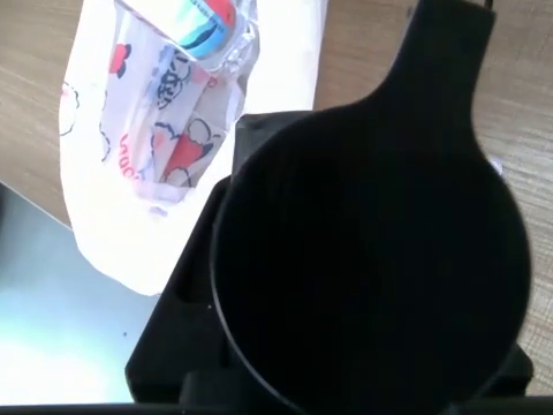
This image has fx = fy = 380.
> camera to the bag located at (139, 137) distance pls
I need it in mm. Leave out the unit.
345
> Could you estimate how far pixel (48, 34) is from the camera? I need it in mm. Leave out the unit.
456
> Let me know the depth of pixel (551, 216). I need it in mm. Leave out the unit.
226
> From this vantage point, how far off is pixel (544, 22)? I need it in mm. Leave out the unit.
241
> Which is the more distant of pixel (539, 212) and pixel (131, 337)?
pixel (131, 337)
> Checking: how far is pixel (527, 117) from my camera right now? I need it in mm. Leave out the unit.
237
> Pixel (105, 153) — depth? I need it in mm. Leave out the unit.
333
